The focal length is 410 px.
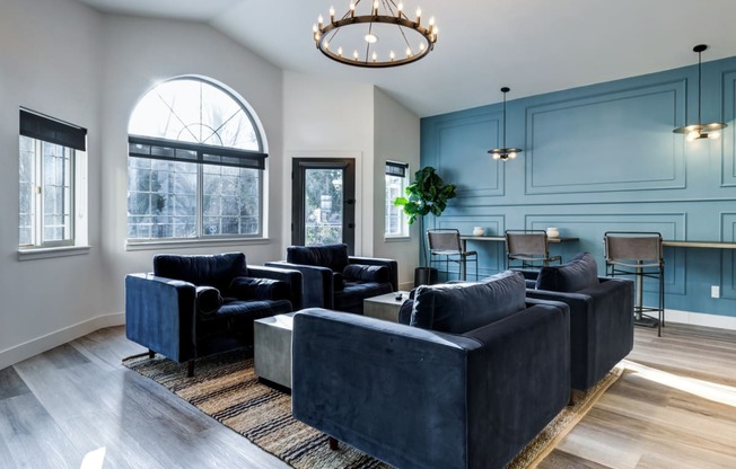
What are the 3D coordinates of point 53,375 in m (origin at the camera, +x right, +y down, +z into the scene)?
(-2.15, 0.97, 2.81)

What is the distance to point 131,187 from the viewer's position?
14.5 feet

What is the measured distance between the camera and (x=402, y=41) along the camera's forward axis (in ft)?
15.3

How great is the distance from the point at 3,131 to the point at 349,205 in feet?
12.0

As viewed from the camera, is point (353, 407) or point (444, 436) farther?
point (353, 407)

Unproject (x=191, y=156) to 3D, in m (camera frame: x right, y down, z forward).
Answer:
(-2.07, -0.92, 4.83)

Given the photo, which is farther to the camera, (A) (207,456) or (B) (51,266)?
(B) (51,266)

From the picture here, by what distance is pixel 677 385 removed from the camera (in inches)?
107

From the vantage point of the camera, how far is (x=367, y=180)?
18.6 feet

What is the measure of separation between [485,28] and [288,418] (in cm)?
414

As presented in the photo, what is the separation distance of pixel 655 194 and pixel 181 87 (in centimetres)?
558

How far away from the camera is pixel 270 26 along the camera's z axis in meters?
4.70

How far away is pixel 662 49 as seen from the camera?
13.9 feet

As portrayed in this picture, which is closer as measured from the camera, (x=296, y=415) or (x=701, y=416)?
(x=296, y=415)

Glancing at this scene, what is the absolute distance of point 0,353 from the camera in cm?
295

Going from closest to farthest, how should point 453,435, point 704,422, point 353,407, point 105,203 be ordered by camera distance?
point 453,435 → point 353,407 → point 704,422 → point 105,203

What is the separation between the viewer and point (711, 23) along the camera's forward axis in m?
3.80

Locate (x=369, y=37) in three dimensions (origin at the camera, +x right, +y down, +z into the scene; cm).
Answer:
(1, -139, 291)

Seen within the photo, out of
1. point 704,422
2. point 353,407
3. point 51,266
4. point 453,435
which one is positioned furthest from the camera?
point 51,266

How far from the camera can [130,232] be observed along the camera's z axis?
4426 mm

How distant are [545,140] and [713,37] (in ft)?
6.26

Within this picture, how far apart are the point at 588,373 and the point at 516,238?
2761 mm

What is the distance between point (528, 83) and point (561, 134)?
783 mm
